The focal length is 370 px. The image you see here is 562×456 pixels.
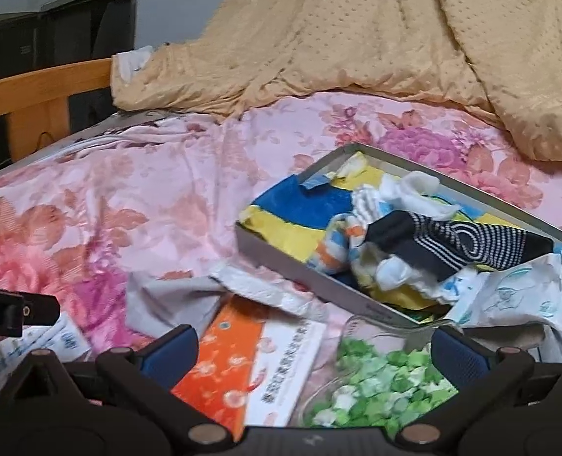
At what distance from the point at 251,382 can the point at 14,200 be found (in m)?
0.280

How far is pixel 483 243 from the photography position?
29.5 cm

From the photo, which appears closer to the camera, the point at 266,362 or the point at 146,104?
the point at 266,362

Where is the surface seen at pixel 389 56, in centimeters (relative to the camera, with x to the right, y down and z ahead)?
(17.9, -29.5, 55.4)

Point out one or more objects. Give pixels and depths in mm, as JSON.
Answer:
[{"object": "tan quilt", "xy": [408, 13], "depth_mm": 603}, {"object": "striped black sock", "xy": [457, 243], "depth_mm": 280}, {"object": "orange box", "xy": [237, 361], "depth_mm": 225}, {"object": "white blister pack", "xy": [260, 286], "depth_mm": 233}]

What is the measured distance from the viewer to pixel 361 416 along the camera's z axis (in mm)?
187

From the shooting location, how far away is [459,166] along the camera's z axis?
0.474 metres

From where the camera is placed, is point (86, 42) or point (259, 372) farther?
point (86, 42)

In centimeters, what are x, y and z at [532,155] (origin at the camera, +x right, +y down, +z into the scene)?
(36.3, -11.0, 43.3)

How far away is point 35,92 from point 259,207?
43.8cm

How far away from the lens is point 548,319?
0.192 metres

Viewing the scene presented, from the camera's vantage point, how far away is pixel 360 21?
2.049ft

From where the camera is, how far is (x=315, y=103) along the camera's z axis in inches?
23.71

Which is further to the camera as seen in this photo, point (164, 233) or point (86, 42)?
point (86, 42)

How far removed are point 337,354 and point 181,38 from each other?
1.315 m

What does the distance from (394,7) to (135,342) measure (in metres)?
0.729

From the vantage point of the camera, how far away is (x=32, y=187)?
31.2 centimetres

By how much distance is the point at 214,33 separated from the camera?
841 millimetres
